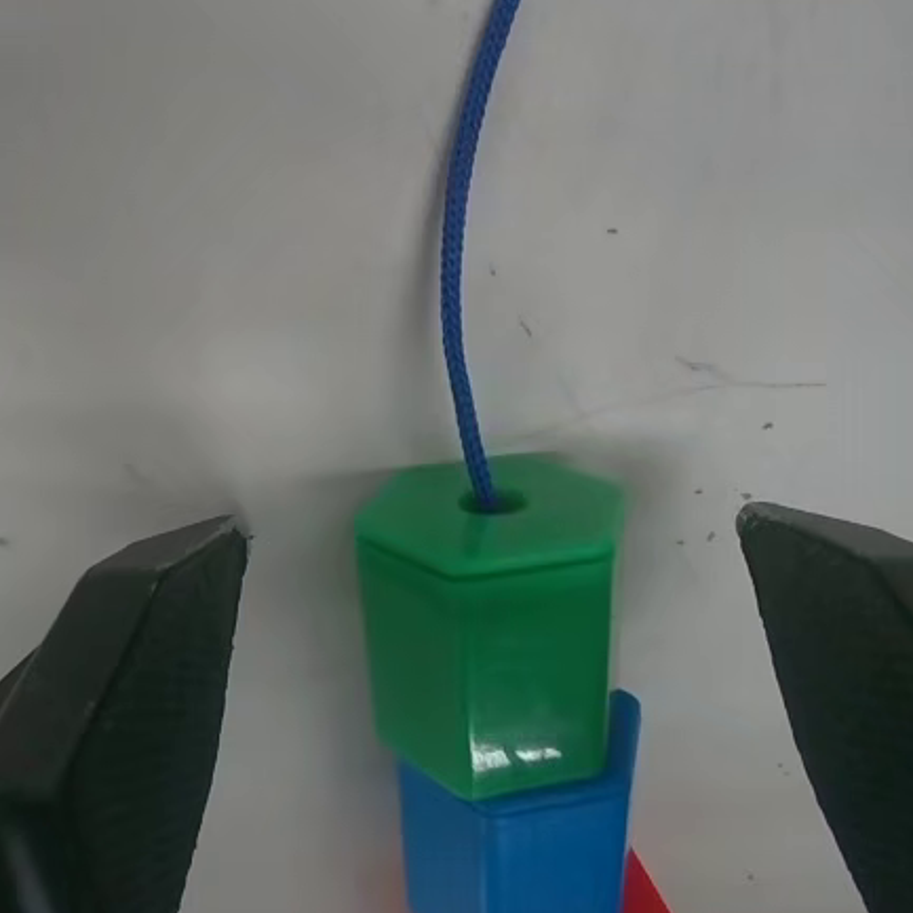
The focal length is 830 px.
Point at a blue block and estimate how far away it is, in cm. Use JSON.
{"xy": [517, 873], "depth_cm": 9.8}
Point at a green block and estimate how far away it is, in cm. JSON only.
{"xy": [490, 606], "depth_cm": 8.6}
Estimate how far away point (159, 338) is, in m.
0.094
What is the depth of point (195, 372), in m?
0.096
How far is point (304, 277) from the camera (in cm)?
9.5
